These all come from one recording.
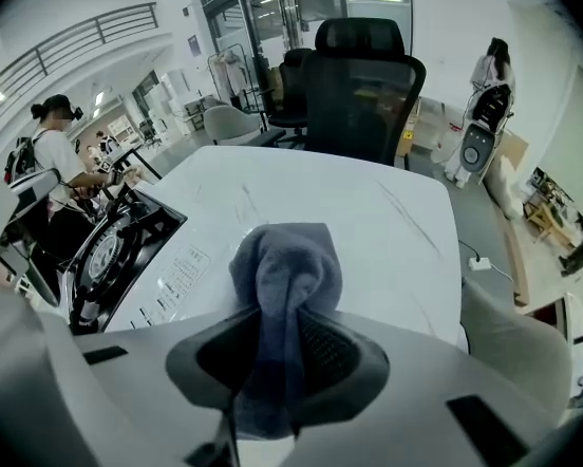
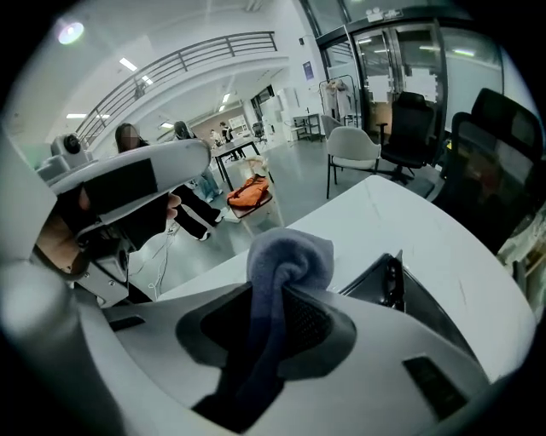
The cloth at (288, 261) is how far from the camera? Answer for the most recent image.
102 mm.
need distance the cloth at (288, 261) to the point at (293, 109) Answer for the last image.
4577 mm.
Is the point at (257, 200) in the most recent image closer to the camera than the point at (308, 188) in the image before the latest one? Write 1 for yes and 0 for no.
0
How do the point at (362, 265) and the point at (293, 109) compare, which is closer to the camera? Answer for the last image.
The point at (362, 265).
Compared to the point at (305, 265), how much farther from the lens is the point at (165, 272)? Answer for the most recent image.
1226 mm.
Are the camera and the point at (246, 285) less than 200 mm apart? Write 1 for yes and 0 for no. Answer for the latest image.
1
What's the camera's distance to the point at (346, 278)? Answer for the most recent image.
176 mm.
